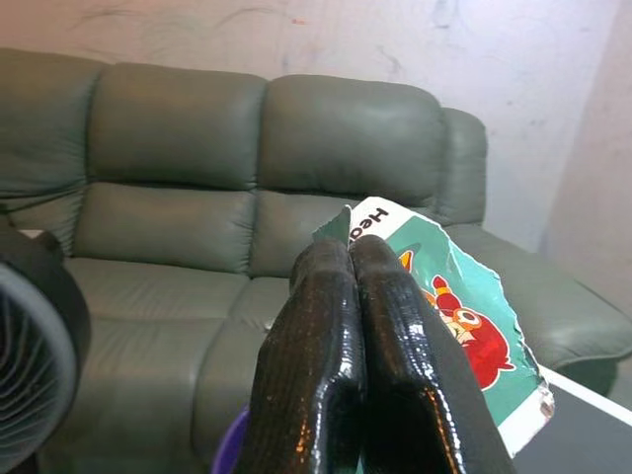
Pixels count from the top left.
From where the picture was taken, the teal wrapper at (457,312) is about 0.12m away.
distance from the teal wrapper at (457,312) to point (177,282) is roughly 0.98m
Measured from the camera, point (207,393) is 0.70m away.
Point (177,282) sits 1.01m from the camera.
